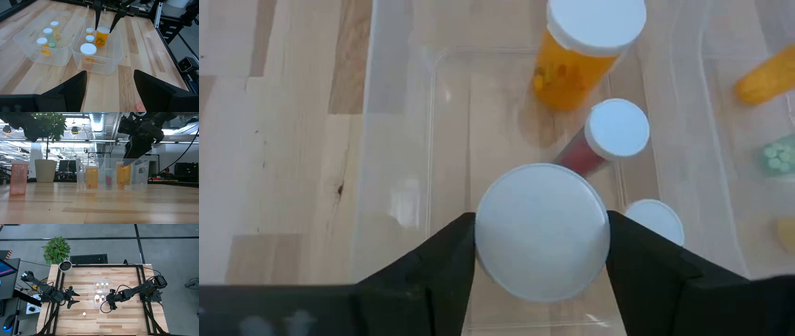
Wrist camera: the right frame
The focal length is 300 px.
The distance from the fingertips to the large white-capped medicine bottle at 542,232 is 13 millimetres.
